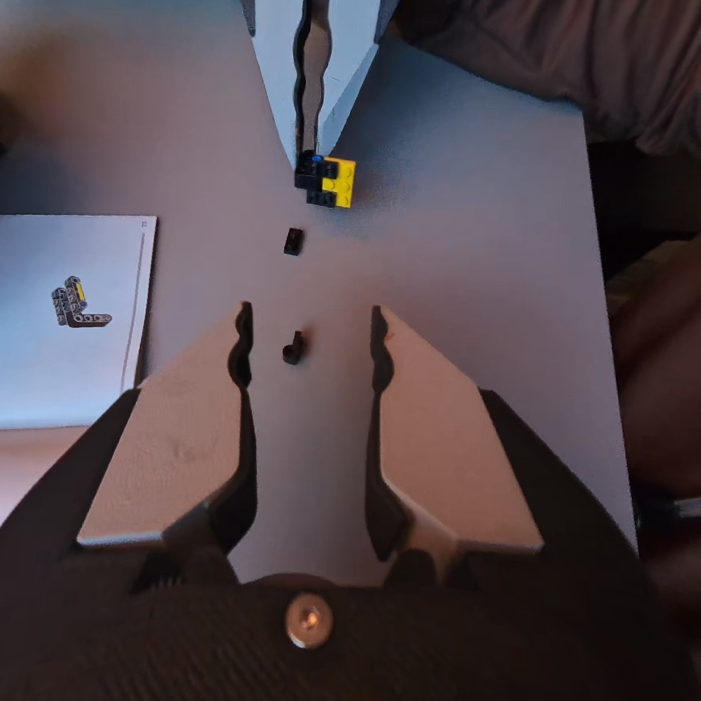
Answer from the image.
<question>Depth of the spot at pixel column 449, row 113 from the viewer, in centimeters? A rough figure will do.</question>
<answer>Depth: 29cm.</answer>
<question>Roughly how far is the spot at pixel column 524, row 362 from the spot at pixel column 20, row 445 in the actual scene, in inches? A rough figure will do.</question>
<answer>About 10in.</answer>
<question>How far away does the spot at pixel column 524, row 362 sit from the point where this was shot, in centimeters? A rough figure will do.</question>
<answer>About 23cm from the camera.</answer>
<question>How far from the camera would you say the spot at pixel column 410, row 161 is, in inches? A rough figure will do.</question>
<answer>About 10in.</answer>
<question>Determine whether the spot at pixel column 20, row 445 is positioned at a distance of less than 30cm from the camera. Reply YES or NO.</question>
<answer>YES.</answer>
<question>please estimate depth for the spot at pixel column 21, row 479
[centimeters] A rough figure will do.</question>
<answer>About 14cm.</answer>
